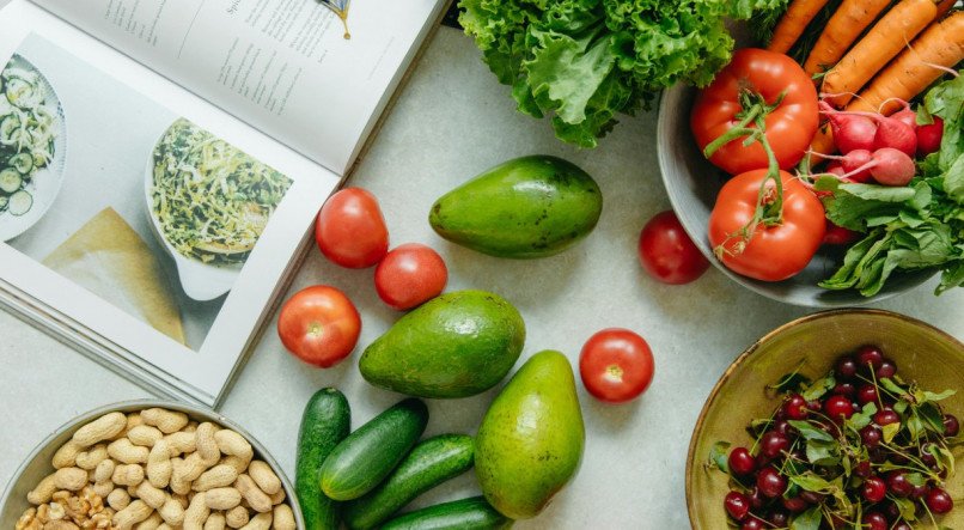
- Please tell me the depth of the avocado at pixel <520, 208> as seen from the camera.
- 83.3 cm
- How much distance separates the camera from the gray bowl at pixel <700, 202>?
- 84.8 cm
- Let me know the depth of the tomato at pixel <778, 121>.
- 79.9 cm
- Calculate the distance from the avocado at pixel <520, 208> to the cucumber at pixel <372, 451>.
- 18.6 cm
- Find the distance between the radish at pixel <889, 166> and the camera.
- 77.4 cm
